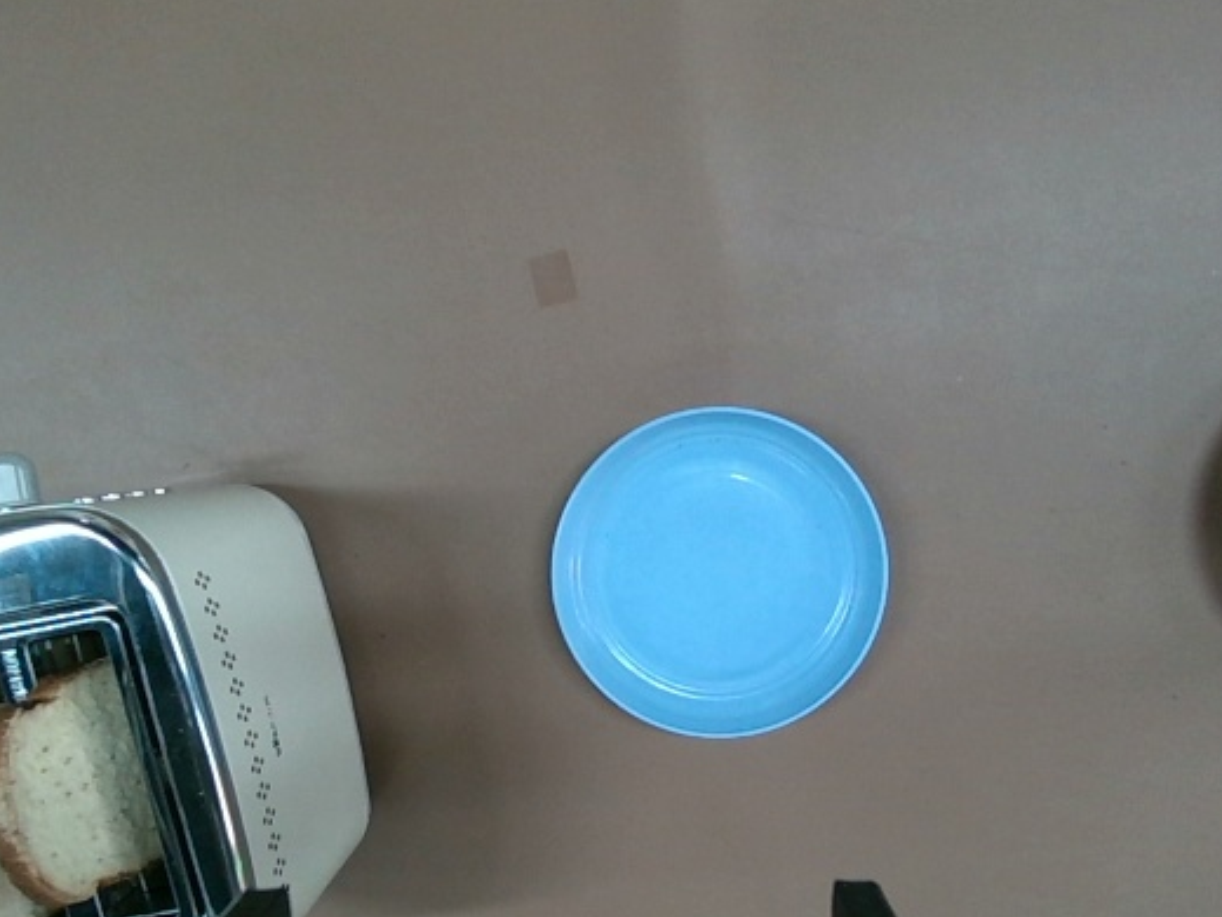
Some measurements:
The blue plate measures eight inches across.
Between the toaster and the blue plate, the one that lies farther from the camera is the blue plate.
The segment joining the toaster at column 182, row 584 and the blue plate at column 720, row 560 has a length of twelve inches.
